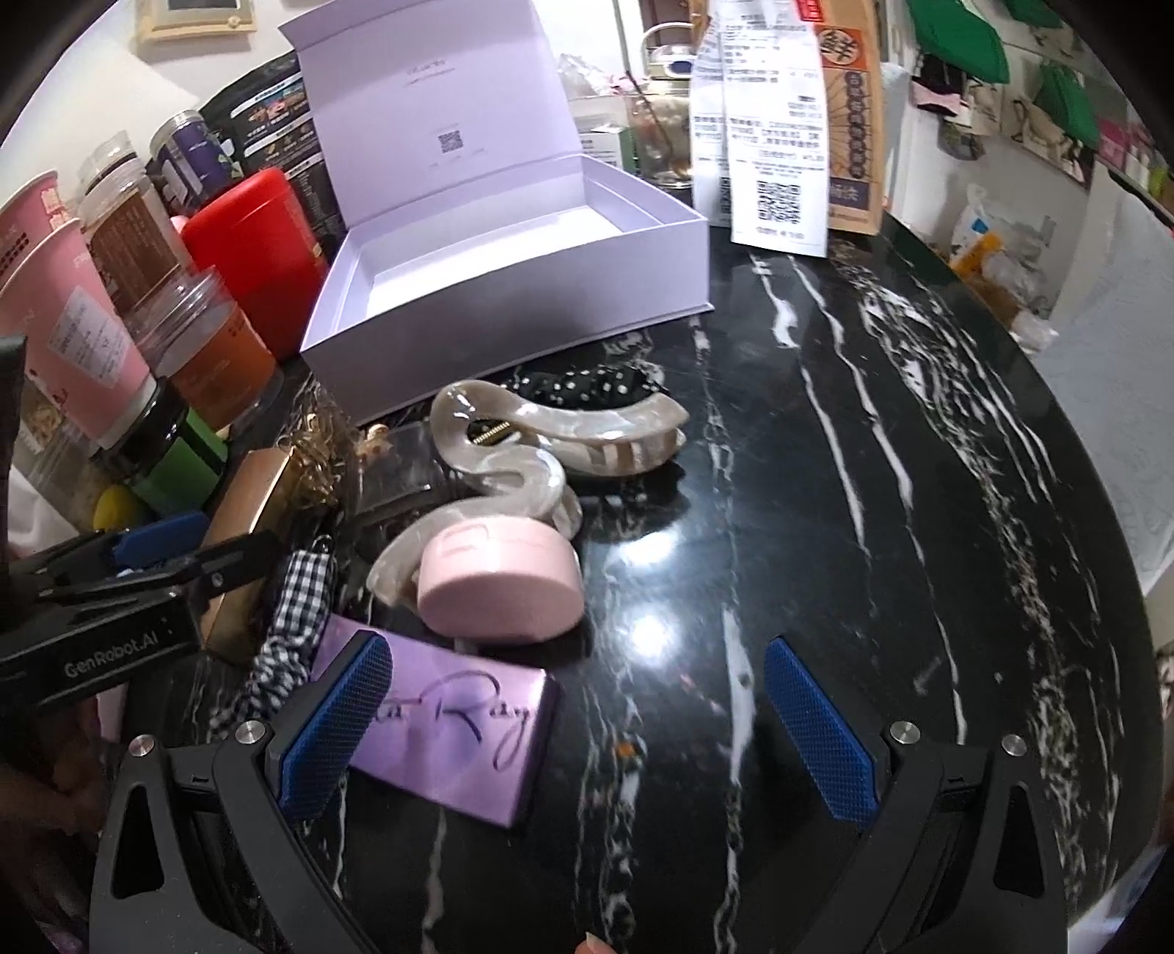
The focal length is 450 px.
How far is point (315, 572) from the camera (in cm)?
15.0
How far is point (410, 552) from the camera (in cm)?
14.3
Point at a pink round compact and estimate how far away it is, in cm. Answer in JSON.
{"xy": [495, 577], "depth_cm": 11.2}
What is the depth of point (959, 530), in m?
0.140
